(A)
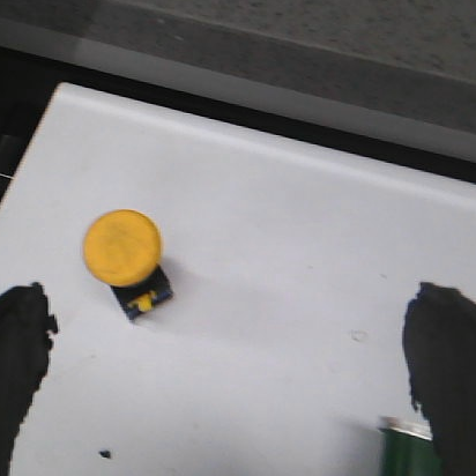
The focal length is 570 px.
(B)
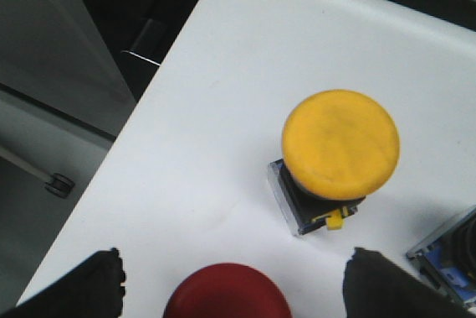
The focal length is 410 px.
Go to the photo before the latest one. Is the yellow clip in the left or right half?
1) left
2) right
1)
